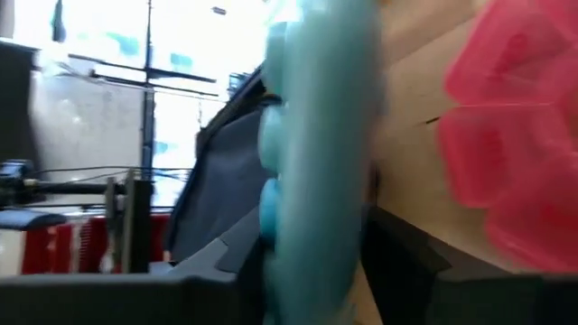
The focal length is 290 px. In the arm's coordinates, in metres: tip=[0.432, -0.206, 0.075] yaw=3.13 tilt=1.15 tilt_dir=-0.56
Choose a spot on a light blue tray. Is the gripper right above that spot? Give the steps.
Light blue tray: pixel (316, 153)
Where the gripper would land: (455, 211)
Error right in the image ≈ 0.039 m, after correcting for the viewing angle (in raw pixels, the point is left of the landing spot)
Error up in the image ≈ 0.014 m
Image right, in the arm's axes = (cos(yaw), sin(yaw)) = (cos(3.13), sin(3.13)) = (-1.000, 0.012)
Image up, in the arm's axes = (-sin(yaw), cos(yaw)) = (-0.012, -1.000)
Move = error right * image right + error up * image up = 0.039 * (-1.000, 0.012) + 0.014 * (-0.012, -1.000) = (-0.039, -0.014) m
New position = tip + move = (0.432, -0.206) + (-0.039, -0.014) = (0.393, -0.220) m
Distance to move = sqrt((-0.039)^2 + (-0.014)^2) = 0.041 m
Lined up (within 0.02 m)? 0.041 >= 0.02, so no
